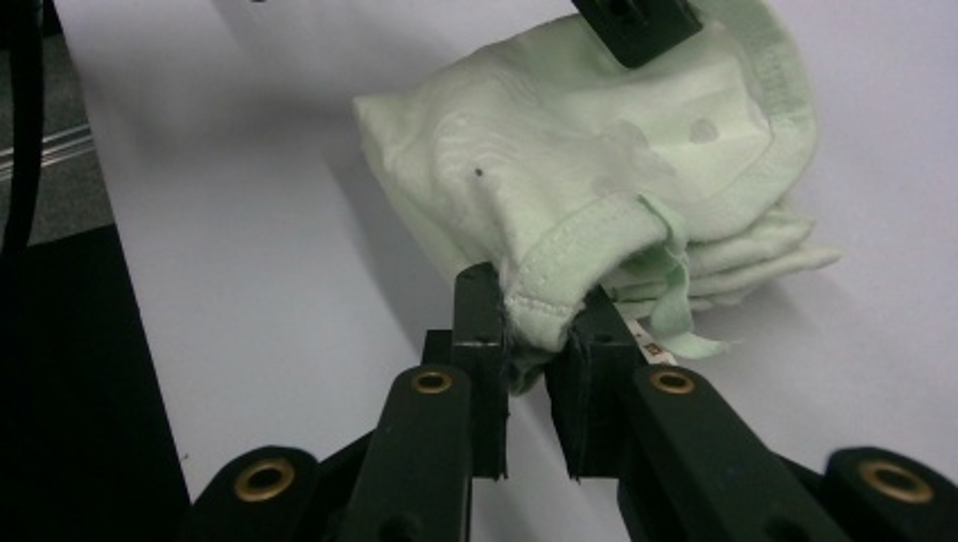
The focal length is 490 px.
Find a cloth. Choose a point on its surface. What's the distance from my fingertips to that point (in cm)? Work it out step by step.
Where the fingertips would meet: pixel (517, 299), depth ≈ 11.2 cm
Cloth: pixel (588, 145), depth ≈ 11.7 cm
Forward = object depth - fingertip depth = 11.7 - 11.2 = 0.5 cm
Right of the fingertips ≈ 1.8 cm
Down from the fingertips ≈ -3.6 cm
Straight-line distance = √(forward² + right² + down²) = √(0.5² + 1.8² + (-3.6)²) = 4.1 cm
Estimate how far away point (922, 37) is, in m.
0.233
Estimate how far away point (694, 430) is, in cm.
5.9
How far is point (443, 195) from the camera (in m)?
0.111
